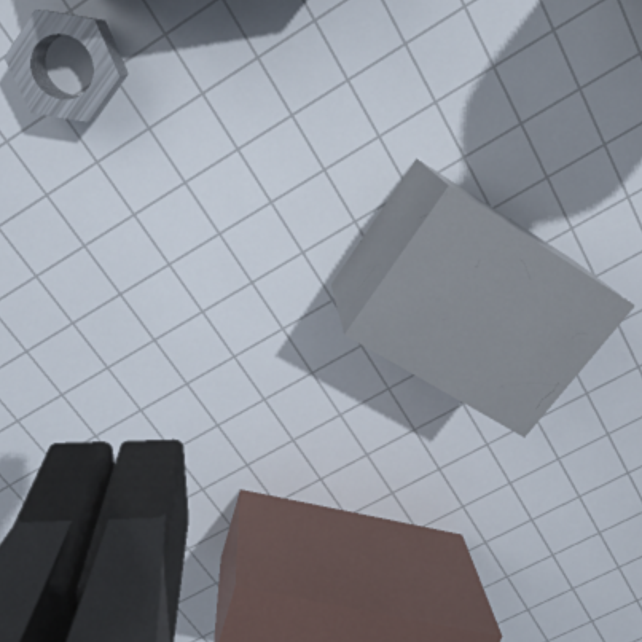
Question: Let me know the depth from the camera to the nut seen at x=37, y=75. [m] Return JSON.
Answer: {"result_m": 0.228}

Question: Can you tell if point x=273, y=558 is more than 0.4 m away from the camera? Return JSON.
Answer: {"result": false}

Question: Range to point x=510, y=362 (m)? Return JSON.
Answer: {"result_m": 0.240}

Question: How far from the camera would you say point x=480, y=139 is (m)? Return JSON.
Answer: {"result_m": 0.259}

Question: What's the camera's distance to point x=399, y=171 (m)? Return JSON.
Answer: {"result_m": 0.262}

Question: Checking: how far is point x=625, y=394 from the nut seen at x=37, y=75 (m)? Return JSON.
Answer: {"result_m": 0.257}

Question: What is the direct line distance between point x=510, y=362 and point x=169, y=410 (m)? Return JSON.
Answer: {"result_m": 0.137}

